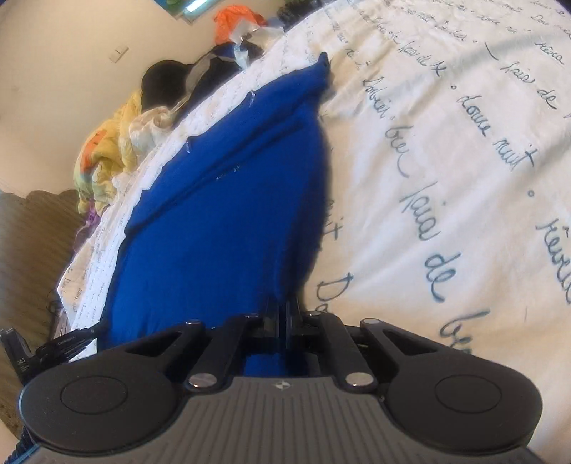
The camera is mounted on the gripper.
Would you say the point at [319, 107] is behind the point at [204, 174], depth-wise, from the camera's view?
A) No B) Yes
A
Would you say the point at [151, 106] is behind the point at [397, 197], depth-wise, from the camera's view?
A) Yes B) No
A
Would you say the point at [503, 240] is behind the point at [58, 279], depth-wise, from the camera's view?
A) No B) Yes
A
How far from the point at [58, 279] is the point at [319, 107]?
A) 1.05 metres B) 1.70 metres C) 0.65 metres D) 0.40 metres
B
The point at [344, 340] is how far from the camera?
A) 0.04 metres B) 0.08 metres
B
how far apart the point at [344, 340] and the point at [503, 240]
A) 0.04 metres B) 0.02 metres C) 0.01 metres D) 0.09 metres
D
